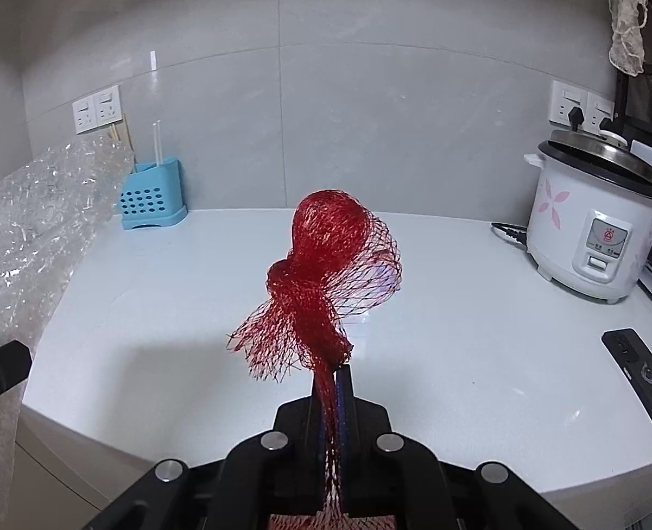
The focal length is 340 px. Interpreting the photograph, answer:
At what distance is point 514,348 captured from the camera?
1.104ft

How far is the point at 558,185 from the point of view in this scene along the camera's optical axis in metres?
0.391

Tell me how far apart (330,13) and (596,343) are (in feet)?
2.195

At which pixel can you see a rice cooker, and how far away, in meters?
(593, 228), 0.347 meters

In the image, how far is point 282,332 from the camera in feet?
0.355

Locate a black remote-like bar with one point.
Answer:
(644,377)

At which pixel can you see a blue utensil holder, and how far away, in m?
(153,193), 0.618 m

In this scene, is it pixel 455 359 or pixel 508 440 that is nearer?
pixel 508 440

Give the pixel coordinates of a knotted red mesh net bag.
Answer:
(327, 277)

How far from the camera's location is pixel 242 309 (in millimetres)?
412

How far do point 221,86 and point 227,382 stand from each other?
21.43 inches

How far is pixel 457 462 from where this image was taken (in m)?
0.228

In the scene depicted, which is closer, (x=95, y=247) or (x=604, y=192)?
(x=604, y=192)

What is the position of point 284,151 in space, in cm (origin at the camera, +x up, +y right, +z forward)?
(22.2, -8.1, 62.8)

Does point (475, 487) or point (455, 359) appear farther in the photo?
point (455, 359)

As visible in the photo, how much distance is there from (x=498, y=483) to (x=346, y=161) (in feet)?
2.028

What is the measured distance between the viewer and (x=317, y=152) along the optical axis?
620 millimetres

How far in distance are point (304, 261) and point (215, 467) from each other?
6.7 centimetres

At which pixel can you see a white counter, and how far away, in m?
[462,353], 0.337 m

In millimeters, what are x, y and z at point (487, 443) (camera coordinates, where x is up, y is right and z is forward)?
(-155, 143, 240)

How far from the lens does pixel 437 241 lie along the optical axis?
563 mm

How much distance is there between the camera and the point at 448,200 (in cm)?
62.9
